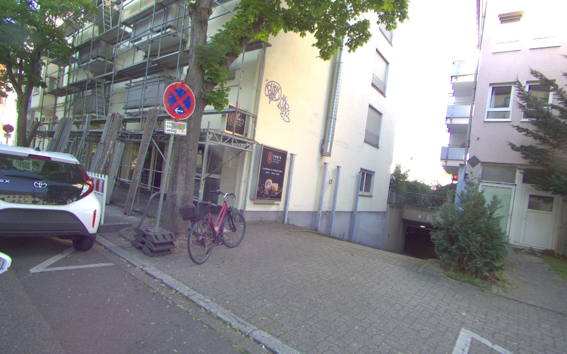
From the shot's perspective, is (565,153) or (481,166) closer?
(565,153)

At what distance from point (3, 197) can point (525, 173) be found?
1427 centimetres

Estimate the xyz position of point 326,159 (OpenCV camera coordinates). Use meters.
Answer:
(1.68, -1.00, 11.85)

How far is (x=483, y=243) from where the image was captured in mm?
5427

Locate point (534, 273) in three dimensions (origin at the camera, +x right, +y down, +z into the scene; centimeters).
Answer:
(606, 207, 709)

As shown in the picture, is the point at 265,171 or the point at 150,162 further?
the point at 150,162

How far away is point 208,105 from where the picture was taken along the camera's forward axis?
619 centimetres

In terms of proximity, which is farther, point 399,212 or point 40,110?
point 40,110

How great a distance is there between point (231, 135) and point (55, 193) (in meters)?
5.01

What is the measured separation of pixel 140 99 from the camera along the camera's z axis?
38.2 feet

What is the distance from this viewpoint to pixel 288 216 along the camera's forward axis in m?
10.2

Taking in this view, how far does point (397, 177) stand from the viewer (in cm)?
1943

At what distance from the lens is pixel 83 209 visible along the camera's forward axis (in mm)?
4410

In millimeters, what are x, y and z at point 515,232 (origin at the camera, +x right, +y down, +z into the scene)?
(8857, 1764, 11185)

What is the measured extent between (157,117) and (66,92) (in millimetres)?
14485

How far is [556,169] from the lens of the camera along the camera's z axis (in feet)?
28.4

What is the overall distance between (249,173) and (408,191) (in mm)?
16756

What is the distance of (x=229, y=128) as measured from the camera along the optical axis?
26.8 ft

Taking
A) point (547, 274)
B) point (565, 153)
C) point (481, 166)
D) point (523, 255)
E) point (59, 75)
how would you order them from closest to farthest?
point (547, 274) < point (565, 153) < point (523, 255) < point (481, 166) < point (59, 75)

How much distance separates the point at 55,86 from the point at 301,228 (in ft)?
75.3

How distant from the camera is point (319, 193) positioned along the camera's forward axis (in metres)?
11.8

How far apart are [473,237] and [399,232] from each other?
54.3 feet

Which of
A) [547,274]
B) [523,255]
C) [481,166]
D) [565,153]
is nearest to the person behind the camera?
[547,274]
